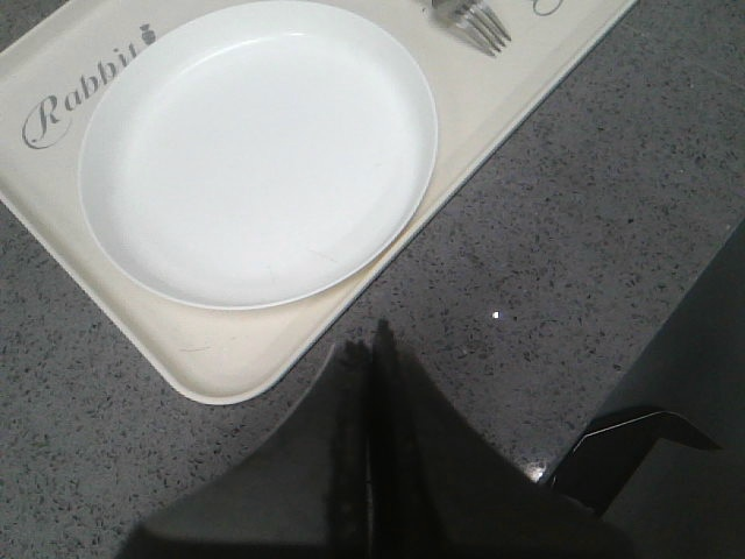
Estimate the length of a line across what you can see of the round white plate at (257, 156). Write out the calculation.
True span ~ 18.3 cm
Edges: (94, 237), (421, 73)
Span in pixels = sqrt((421 - 94)**2 + (237 - 73)**2) = 366 px
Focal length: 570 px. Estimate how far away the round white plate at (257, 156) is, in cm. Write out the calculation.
Distance from the camera = focal length * true span / span in pixels = 570 * 18.3 / 366 = 28.5 cm
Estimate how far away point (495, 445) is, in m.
0.241
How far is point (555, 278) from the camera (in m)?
0.268
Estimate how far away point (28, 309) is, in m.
0.288
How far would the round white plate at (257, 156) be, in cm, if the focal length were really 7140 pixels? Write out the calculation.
Distance from the camera = focal length * true span / span in pixels = 7140 * 18.3 / 366 = 357.0 cm
